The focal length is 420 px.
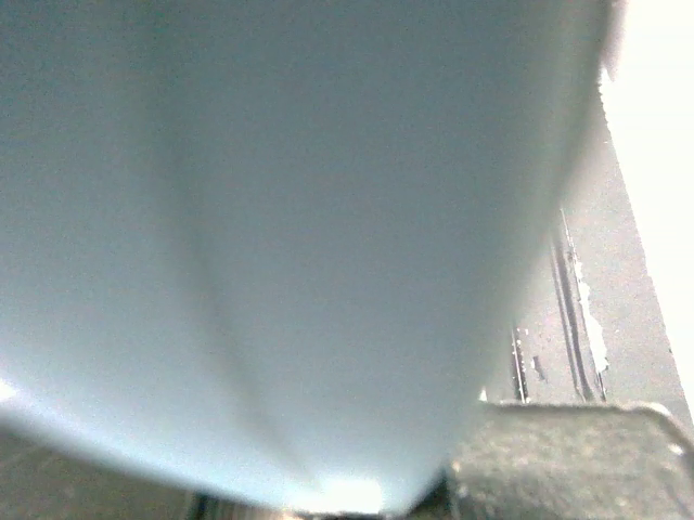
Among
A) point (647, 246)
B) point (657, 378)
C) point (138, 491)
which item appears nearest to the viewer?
point (138, 491)

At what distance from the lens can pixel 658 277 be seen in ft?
1.18

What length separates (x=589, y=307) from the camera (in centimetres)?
36.6

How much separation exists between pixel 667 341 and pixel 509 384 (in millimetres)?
133

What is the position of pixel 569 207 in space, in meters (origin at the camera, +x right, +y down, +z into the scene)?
(0.207, -0.053, 0.392)

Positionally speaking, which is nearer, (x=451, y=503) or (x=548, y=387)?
(x=451, y=503)

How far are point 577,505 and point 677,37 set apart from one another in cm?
54.6

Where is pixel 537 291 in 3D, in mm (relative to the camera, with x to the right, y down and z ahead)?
(170, 25, 379)

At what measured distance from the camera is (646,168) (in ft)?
1.27

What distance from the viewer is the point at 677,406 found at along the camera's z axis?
0.33m

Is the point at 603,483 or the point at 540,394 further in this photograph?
the point at 540,394

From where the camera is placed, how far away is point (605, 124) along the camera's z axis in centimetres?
40.4

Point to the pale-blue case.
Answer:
[271, 217]

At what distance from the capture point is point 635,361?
34.7 cm

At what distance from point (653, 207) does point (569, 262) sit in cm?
9.0

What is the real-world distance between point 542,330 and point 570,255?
0.07m

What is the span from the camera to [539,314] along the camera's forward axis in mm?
375

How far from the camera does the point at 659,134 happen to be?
0.39 m
